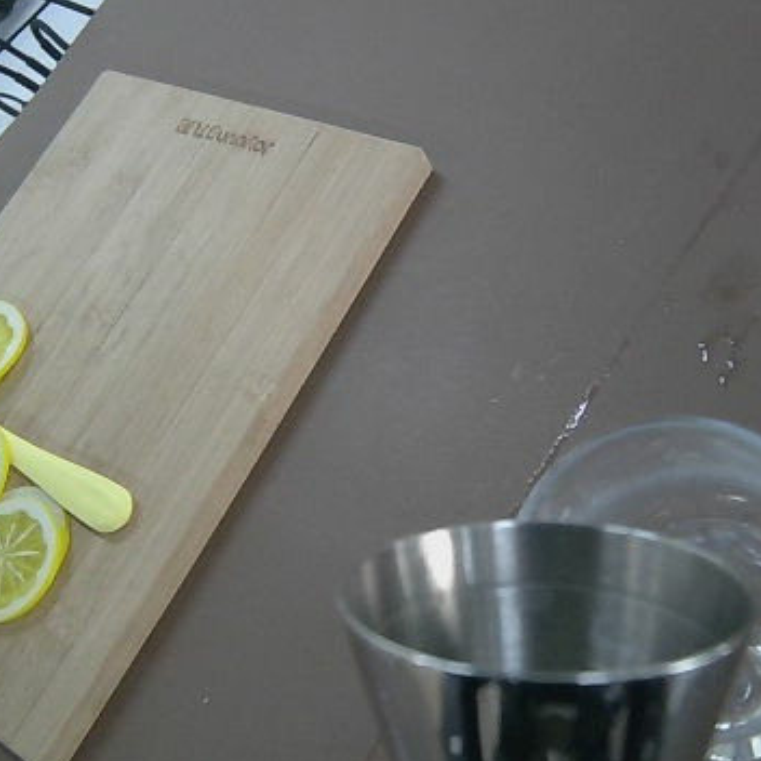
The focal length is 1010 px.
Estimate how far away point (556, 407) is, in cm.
42.5
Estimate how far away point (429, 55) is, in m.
0.541
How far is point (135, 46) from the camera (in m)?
0.631
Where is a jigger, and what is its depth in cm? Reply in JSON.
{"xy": [606, 610], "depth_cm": 18.1}
